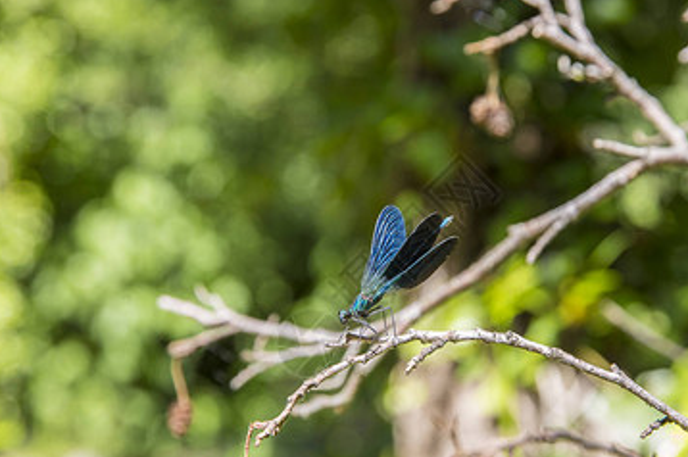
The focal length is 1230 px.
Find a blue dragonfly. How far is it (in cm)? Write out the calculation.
Location: (398, 260)
Edge pixels: (343, 323), (439, 214)
Apparent size = √((439 − 343)² + (323 − 214)²) = 145 px
True size ≈ 4.6 cm
Depth = focal length × true size / apparent size = 1230 × 4.6 / 145 = 39.0 cm
